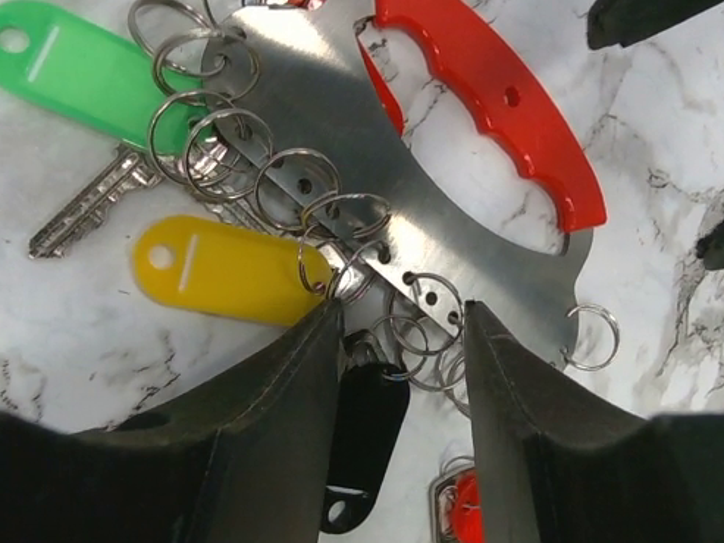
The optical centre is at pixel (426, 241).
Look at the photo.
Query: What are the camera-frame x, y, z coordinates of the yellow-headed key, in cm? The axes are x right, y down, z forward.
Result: (-5.6, 0.6, 14.1)
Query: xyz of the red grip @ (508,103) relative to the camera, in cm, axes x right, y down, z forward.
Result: (2.7, -4.6, 19.2)
